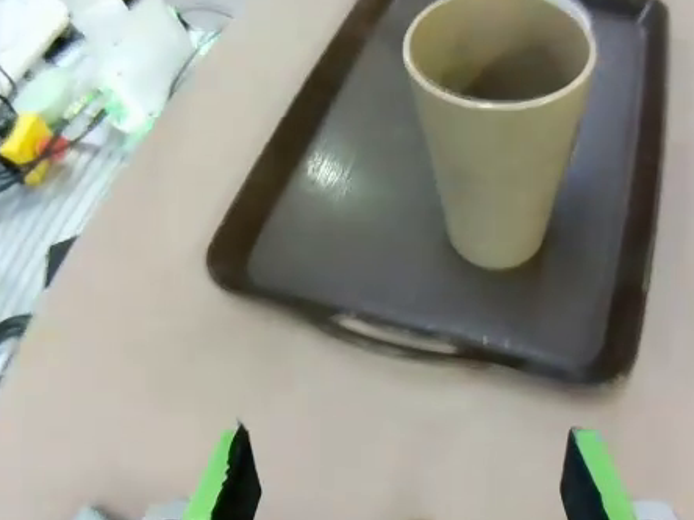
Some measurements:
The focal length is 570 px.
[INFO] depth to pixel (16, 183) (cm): 77.2
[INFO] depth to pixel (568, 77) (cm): 26.5
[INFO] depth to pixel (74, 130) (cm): 70.5
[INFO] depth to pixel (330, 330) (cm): 36.3
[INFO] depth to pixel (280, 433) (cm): 33.9
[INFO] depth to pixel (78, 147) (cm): 76.4
